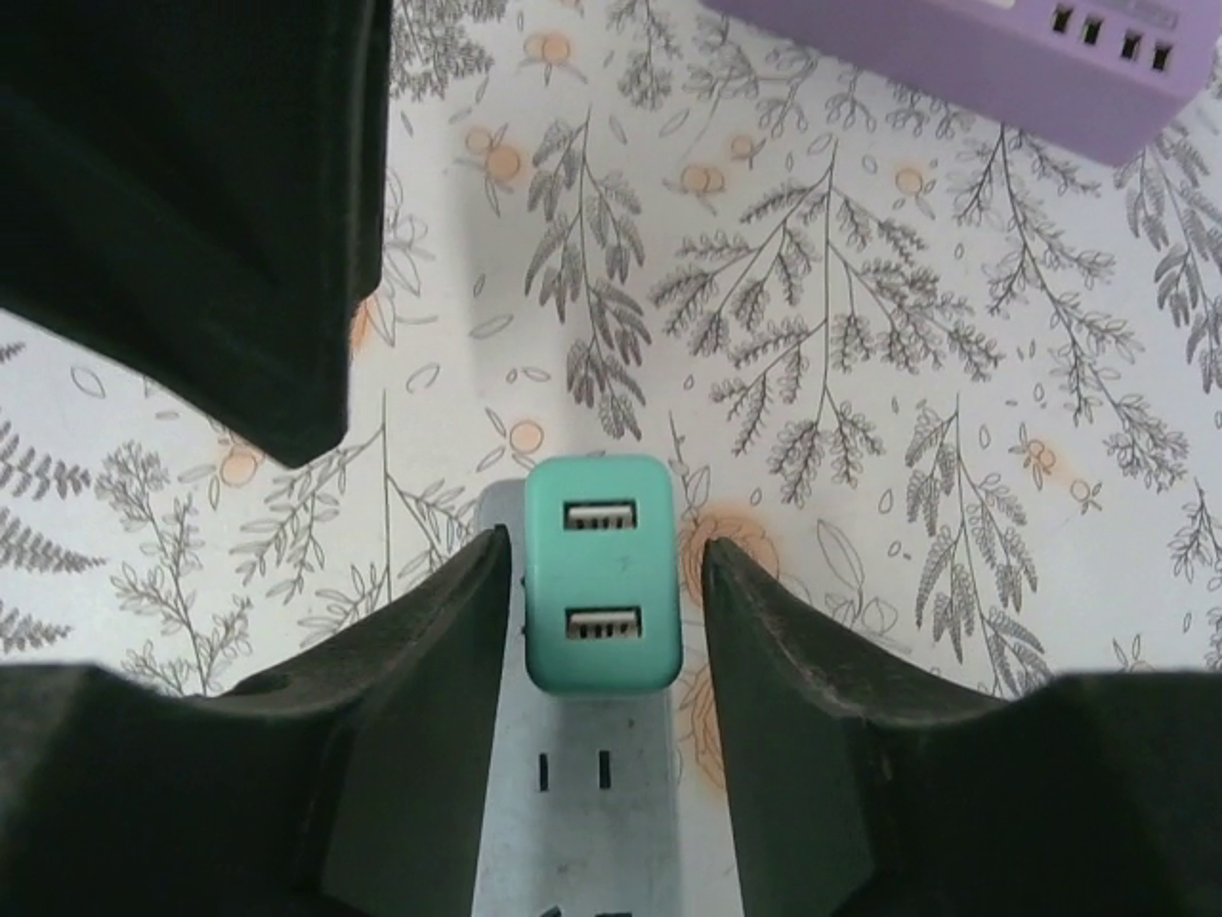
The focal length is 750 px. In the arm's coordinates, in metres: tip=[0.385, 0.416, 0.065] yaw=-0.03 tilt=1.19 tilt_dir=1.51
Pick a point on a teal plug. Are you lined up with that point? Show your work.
Teal plug: pixel (602, 602)
Going straight down, the gripper lands at: (606, 552)
Offset right in the picture ≈ -0.002 m
Offset up in the picture ≈ -0.013 m
Picture right, in the arm's axes = (cos(yaw), sin(yaw)) = (cos(-0.03), sin(-0.03)) = (1.000, -0.030)
Picture up, in the arm's axes = (-sin(yaw), cos(yaw)) = (0.030, 1.000)
Move = offset right × picture right + offset up × picture up = -0.002 × (1.000, -0.030) + (-0.013) × (0.030, 1.000) = (-0.002, -0.013) m
New position = tip + move = (0.385, 0.416) + (-0.002, -0.013) = (0.383, 0.403) m
Distance to move = √((-0.002)² + (-0.013)²) = 0.013 m
Lined up (within 0.02 m)? 0.013 < 0.02, so yes
